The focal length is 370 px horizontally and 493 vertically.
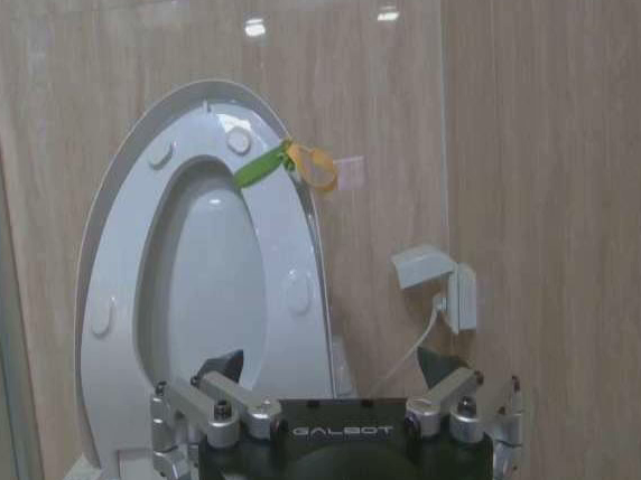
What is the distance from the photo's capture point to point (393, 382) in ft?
2.650

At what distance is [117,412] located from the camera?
50.8 centimetres

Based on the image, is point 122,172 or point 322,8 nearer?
point 122,172

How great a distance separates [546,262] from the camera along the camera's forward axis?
20.55 inches

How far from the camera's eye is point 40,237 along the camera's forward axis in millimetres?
874

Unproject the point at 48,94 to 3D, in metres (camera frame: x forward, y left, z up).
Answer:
(0.865, 0.653, 0.262)

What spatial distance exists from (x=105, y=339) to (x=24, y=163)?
595 millimetres

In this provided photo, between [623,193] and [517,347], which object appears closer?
[623,193]

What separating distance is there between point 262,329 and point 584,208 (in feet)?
1.461

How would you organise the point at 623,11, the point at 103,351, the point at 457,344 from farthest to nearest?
the point at 457,344 → the point at 103,351 → the point at 623,11

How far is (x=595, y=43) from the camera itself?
0.413 m

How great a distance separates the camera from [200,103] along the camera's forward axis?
62.7cm

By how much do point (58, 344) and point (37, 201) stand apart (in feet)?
0.870

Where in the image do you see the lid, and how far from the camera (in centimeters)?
[197, 276], 59.0 centimeters

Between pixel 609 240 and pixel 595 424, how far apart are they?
0.169 metres

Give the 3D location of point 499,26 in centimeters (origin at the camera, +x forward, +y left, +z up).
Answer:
(64.1, -31.4, 28.2)

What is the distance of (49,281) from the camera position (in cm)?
87.2

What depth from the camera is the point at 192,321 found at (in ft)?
1.913
